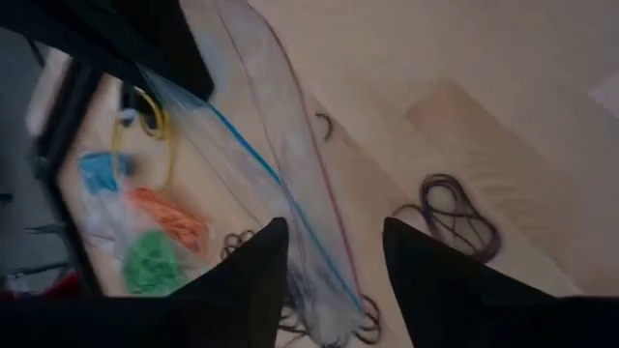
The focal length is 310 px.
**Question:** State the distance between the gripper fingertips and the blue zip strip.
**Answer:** Approximately 276 mm

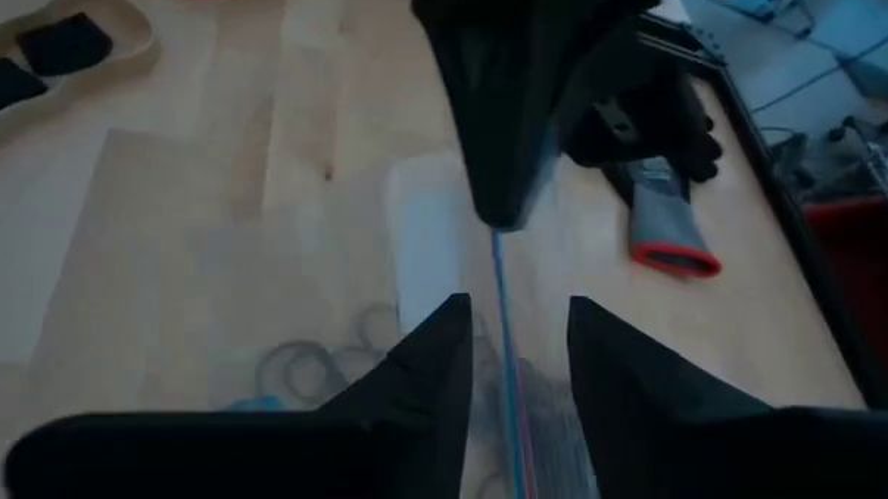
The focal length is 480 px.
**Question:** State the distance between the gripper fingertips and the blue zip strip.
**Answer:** Approximately 236 mm

